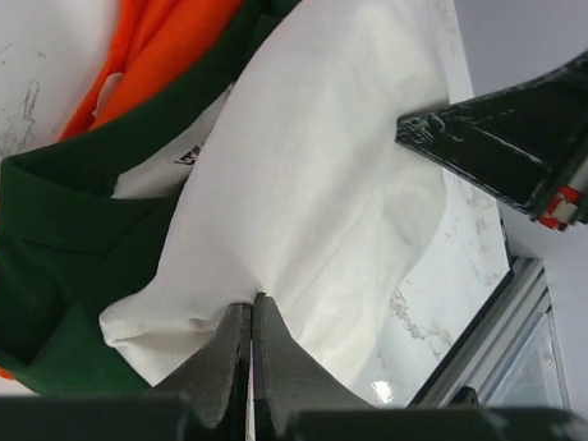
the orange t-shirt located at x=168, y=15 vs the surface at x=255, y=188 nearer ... the surface at x=255, y=188
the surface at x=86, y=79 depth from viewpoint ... 240 mm
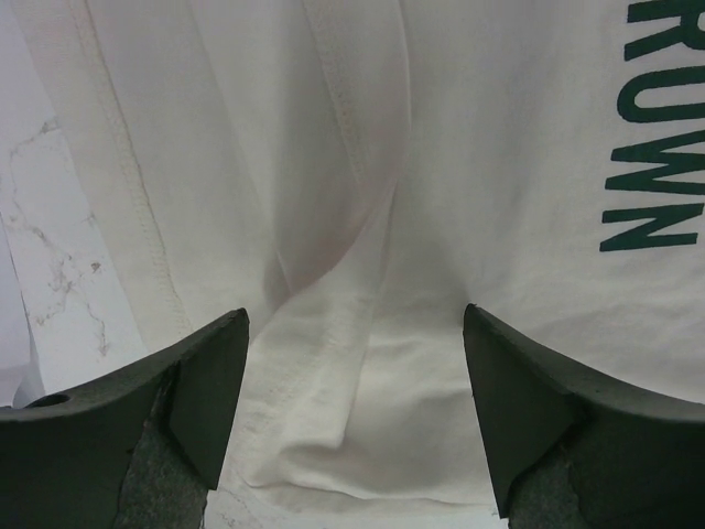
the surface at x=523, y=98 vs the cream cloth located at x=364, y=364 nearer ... the surface at x=523, y=98
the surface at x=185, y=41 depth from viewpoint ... 134 mm
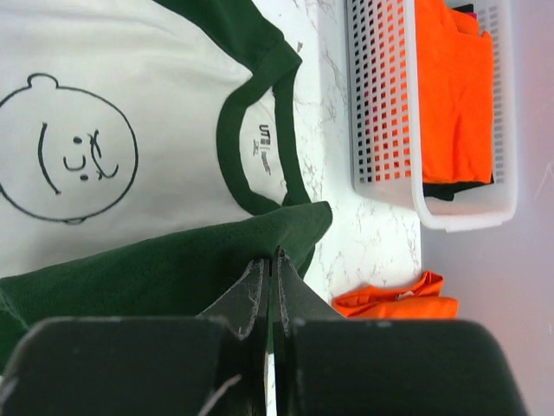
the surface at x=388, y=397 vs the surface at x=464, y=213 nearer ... the surface at x=388, y=397
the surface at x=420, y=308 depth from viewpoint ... 439 mm
